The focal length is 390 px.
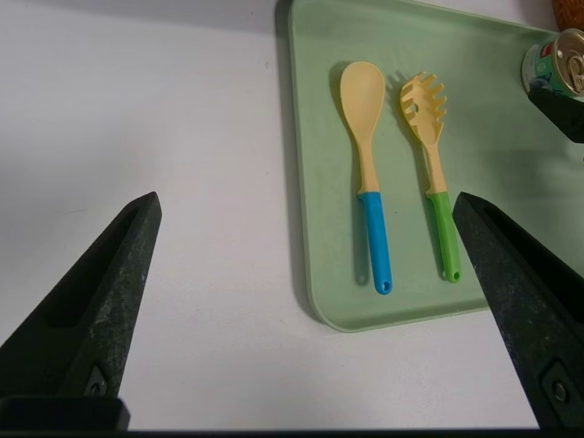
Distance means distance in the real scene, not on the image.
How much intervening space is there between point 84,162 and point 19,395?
0.209m

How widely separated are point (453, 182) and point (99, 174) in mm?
286

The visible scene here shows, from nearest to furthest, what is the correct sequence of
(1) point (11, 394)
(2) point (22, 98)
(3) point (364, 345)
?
1. (1) point (11, 394)
2. (2) point (22, 98)
3. (3) point (364, 345)

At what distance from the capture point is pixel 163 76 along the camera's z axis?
0.261 metres

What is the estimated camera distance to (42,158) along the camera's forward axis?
0.228 m

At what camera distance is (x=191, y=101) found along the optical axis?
267 millimetres

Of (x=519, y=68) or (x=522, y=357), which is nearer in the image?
(x=522, y=357)

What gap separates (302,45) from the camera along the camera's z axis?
304mm

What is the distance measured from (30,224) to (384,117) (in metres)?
0.269

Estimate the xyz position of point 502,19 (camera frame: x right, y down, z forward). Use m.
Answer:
(0.213, -0.203, 0.405)

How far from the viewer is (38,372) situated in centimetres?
6.2

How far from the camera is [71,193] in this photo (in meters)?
0.233

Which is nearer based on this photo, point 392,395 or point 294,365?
point 294,365

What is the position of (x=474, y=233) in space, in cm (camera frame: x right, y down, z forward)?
(5.1, 0.4, 11.3)

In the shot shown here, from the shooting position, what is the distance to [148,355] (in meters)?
0.242

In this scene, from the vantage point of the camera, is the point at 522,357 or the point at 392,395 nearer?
the point at 522,357

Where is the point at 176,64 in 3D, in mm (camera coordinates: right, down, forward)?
(-80, -107, 265)

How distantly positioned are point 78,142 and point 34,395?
215 mm

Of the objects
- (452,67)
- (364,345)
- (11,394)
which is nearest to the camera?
(11,394)

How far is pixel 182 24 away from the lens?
10.61 inches

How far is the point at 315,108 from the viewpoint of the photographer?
30.3 cm

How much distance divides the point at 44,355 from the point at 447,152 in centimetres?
34.8

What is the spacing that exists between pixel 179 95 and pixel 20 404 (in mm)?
239
